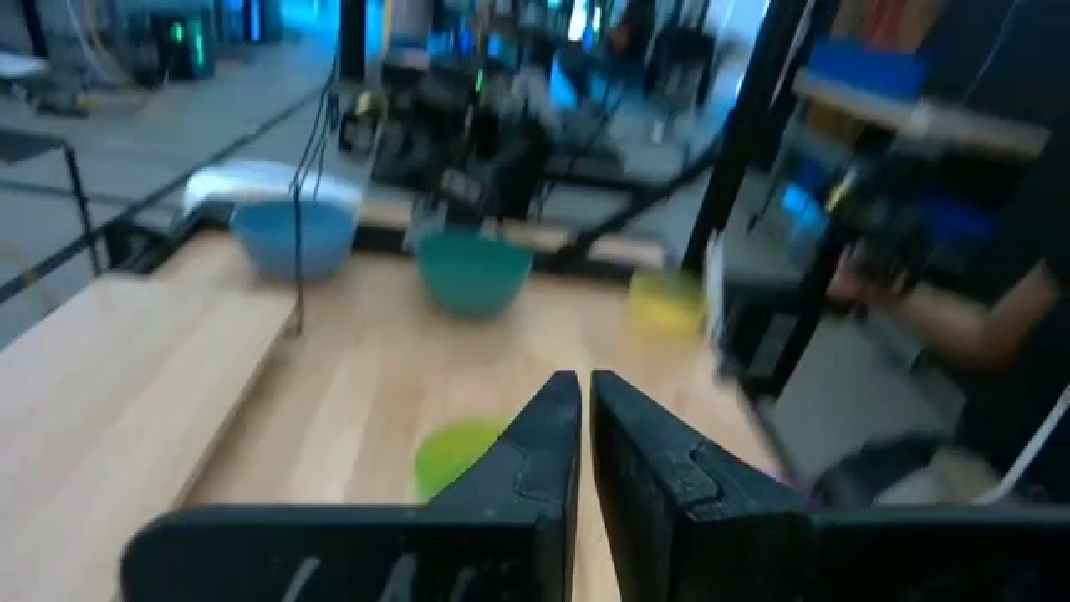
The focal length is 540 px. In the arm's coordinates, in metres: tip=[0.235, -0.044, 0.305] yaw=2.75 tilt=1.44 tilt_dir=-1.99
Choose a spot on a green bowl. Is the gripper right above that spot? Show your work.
Green bowl: at (455, 445)
Going straight down, the gripper lands: below the image
Offset right in the image: about -0.032 m
Offset up in the image: about 0.271 m
Image right, in the arm's axes = (cos(yaw), sin(yaw)) = (cos(2.75), sin(2.75)) = (-0.924, 0.382)
Image up, in the arm's axes = (-sin(yaw), cos(yaw)) = (-0.382, -0.924)
Move = offset right * image right + offset up * image up = -0.032 * (-0.924, 0.382) + 0.271 * (-0.382, -0.924) = (-0.074, -0.263) m
Goal = tip + move = (0.235, -0.044) + (-0.074, -0.263) = (0.161, -0.307) m
Length of the move = sqrt((-0.074)^2 + (-0.263)^2) = 0.273 m
Lined up (within 0.02 m)? 0.273 >= 0.02, so no
